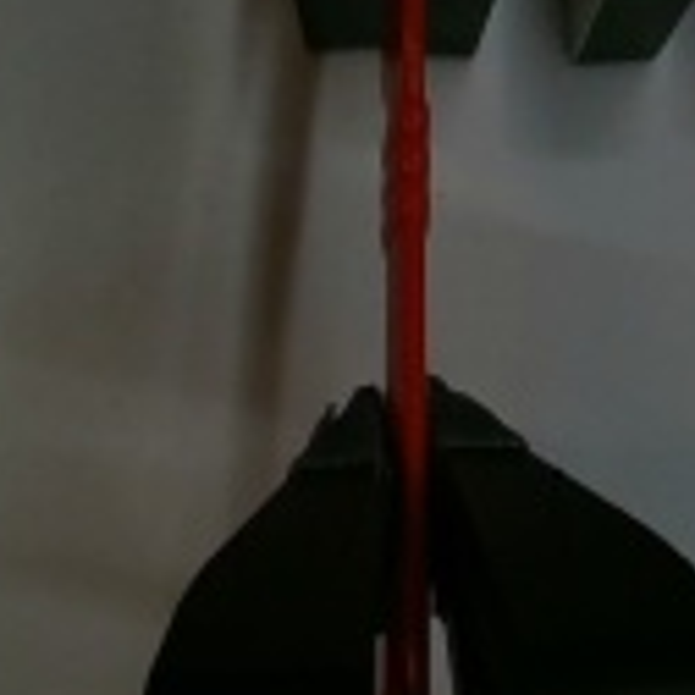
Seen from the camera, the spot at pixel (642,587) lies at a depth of 3.2 inches.
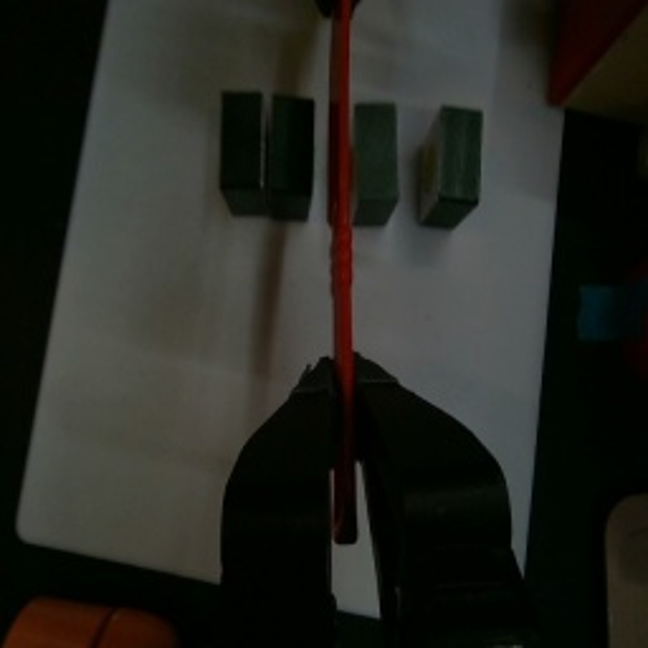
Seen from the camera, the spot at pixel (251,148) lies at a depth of 7.8 inches.
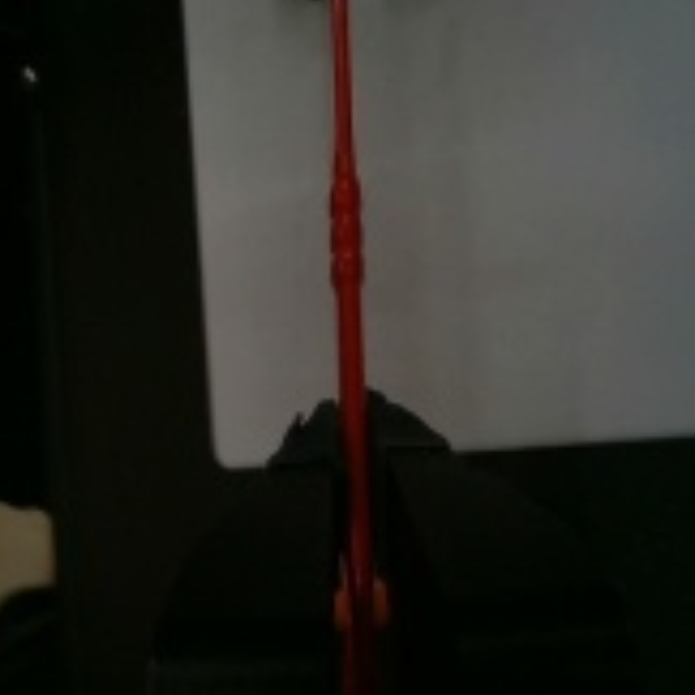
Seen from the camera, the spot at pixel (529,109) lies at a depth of 10.2 inches.
